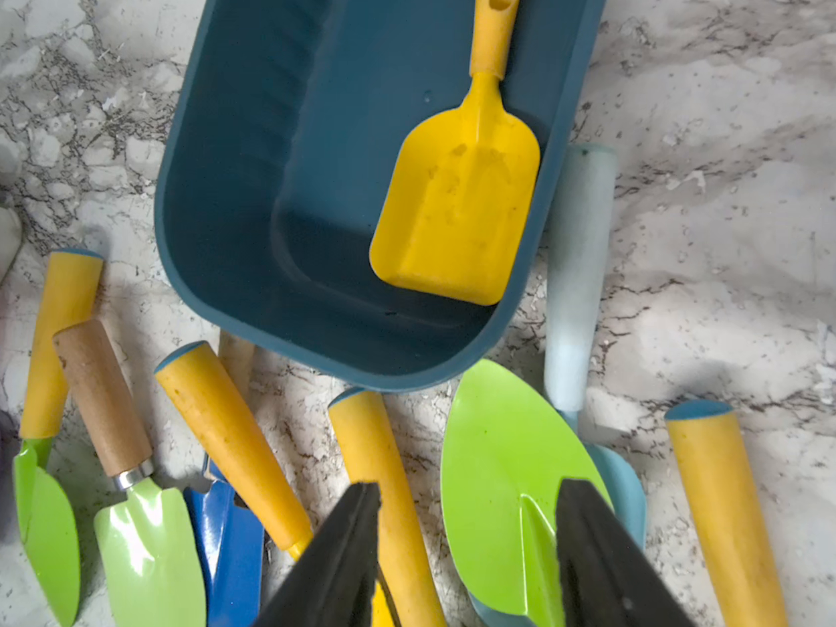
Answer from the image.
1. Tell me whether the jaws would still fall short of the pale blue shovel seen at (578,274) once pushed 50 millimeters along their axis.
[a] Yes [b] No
[a] Yes
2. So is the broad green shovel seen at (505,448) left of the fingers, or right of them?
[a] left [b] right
[b] right
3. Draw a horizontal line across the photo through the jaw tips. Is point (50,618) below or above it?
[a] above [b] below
[b] below
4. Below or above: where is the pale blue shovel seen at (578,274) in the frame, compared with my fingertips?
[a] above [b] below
[a] above
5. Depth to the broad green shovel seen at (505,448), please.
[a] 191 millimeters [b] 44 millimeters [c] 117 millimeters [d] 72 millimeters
[a] 191 millimeters
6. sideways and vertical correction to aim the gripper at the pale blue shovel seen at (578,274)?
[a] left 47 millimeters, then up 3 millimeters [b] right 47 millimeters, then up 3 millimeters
[b] right 47 millimeters, then up 3 millimeters
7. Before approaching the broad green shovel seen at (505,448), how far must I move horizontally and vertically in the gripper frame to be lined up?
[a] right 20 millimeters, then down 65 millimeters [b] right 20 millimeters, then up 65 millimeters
[a] right 20 millimeters, then down 65 millimeters
